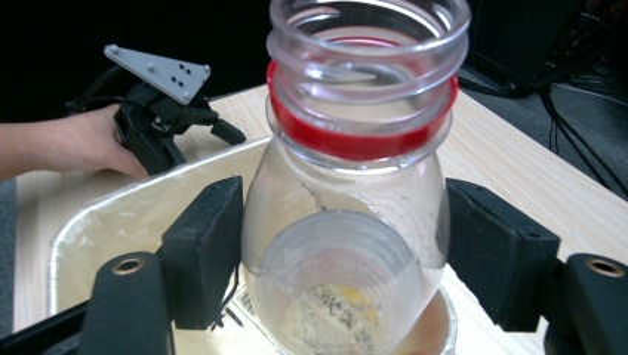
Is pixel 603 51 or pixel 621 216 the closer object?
pixel 621 216

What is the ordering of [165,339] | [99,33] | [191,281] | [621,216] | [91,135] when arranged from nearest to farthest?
[165,339] → [191,281] → [91,135] → [621,216] → [99,33]

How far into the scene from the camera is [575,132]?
1.395 meters

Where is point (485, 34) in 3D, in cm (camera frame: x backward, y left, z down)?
(-156.9, -84.2, -70.0)

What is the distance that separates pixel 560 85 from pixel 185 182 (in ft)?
6.623

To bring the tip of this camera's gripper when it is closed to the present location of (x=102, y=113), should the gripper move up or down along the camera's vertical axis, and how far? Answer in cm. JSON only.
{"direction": "up", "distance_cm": 7.2}

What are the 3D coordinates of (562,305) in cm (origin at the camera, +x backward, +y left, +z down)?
(-6.3, -4.9, 2.5)

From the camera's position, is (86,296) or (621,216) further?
(621,216)

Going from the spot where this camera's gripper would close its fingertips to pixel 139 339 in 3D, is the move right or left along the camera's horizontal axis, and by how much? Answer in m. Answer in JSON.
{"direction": "left", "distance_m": 0.034}

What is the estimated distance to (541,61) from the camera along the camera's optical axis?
1.427 metres

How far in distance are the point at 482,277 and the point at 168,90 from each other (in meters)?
0.278

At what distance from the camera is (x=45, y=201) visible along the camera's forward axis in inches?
13.80

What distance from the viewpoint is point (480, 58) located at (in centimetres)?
162.6

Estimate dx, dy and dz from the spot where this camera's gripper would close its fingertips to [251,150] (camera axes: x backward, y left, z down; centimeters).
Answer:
(-9.8, 4.9, -2.4)

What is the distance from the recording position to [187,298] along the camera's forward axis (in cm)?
6.9

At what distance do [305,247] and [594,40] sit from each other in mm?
2141

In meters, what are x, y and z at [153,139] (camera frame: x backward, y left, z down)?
(-0.309, 0.154, -0.036)

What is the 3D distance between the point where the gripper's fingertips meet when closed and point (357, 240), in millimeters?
41

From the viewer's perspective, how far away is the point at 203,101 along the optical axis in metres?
0.375

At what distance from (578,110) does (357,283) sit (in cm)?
191.7

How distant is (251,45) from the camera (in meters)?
0.945

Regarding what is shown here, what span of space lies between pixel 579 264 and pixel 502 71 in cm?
182.2

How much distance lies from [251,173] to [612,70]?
2.220 meters

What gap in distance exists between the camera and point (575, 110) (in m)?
1.501

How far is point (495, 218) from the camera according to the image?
7.5cm

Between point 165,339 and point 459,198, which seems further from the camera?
point 459,198

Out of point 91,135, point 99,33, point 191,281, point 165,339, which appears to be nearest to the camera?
point 165,339
